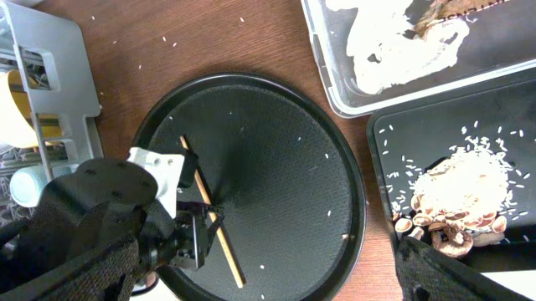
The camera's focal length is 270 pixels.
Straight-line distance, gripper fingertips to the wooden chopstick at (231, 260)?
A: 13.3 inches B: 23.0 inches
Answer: A
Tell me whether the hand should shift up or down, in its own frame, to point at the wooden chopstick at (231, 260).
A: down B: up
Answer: A
